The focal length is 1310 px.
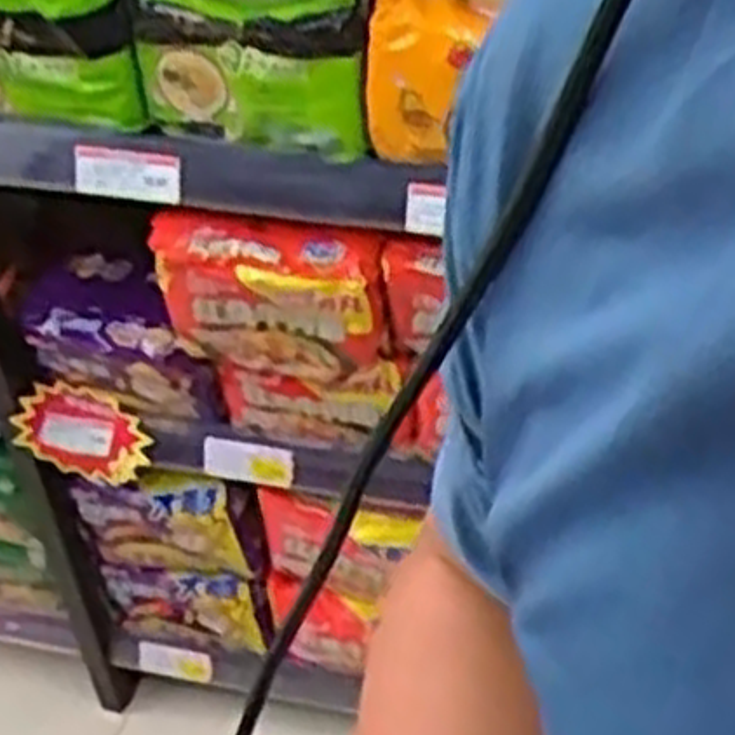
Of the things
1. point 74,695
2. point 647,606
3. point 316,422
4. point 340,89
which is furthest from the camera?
point 74,695

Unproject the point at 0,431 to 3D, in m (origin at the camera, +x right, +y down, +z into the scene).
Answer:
(-0.378, 0.066, 1.384)

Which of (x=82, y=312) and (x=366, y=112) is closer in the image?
(x=366, y=112)

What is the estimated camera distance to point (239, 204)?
1.096 metres

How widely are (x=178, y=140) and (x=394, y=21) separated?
22.6 centimetres

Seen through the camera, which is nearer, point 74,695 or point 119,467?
point 119,467

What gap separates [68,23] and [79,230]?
0.923ft

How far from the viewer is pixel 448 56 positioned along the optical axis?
38.03 inches

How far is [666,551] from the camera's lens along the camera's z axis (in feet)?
0.840

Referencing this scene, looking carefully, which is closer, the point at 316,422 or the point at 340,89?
the point at 340,89

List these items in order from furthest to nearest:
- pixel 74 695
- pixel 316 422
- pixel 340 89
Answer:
1. pixel 74 695
2. pixel 316 422
3. pixel 340 89

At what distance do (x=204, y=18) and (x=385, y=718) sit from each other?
0.700 metres

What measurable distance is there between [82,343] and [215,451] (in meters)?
0.159

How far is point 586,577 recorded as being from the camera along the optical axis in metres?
0.279

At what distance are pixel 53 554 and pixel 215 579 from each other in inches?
7.34

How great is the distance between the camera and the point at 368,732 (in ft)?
1.470

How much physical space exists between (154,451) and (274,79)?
0.422 metres

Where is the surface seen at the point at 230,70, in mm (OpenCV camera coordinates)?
(-103, -226, 1020)

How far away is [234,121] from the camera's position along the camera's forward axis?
3.479 feet

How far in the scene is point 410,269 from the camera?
1058mm

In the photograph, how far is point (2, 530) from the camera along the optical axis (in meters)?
1.469

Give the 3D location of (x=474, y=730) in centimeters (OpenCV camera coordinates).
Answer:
(3.6, 12.2, 43.4)

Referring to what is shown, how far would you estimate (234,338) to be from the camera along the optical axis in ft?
3.731
